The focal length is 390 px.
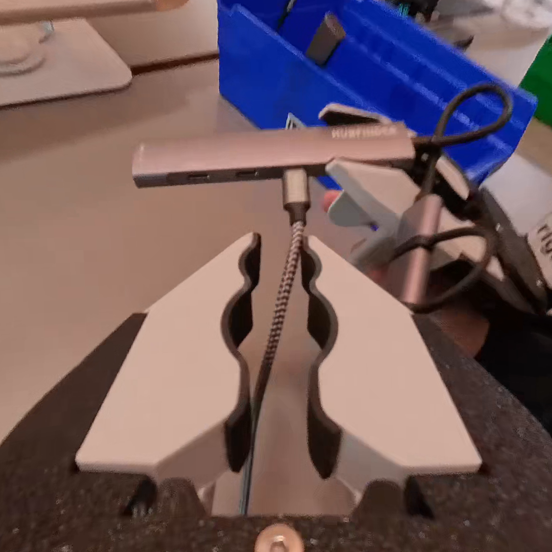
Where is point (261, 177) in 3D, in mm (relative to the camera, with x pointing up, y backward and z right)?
(37, -149, -5)

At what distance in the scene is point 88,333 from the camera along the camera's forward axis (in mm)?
264

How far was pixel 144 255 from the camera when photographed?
311mm

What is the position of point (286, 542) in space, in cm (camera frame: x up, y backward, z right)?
(-3.5, -5.2, 0.1)

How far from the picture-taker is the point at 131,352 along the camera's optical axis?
0.280 ft

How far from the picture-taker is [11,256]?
0.285 m

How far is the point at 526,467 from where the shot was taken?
2.46 inches

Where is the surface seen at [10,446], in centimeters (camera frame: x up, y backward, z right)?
(-2.9, -6.7, -4.5)

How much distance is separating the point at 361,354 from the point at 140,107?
0.418 metres

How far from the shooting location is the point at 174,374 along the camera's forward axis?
80mm

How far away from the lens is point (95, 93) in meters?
0.416

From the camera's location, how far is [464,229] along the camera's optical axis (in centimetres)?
16.5

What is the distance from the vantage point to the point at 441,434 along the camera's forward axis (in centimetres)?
6.8
